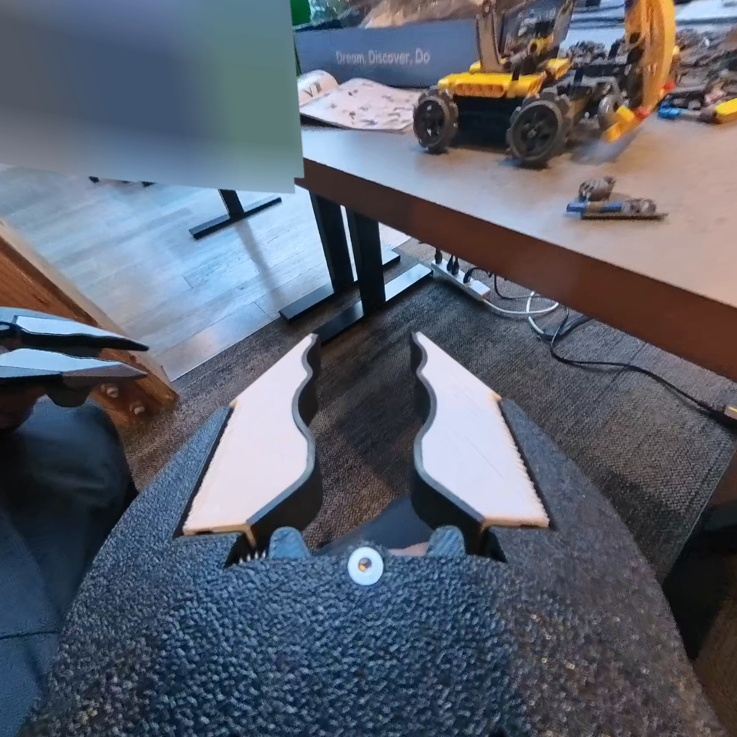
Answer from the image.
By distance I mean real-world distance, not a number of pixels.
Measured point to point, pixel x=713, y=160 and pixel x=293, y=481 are 31 centimeters apart.
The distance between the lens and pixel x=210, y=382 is 104 centimeters.
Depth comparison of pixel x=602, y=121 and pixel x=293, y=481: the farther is pixel x=602, y=121.
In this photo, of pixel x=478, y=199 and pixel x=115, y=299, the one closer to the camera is pixel x=478, y=199.
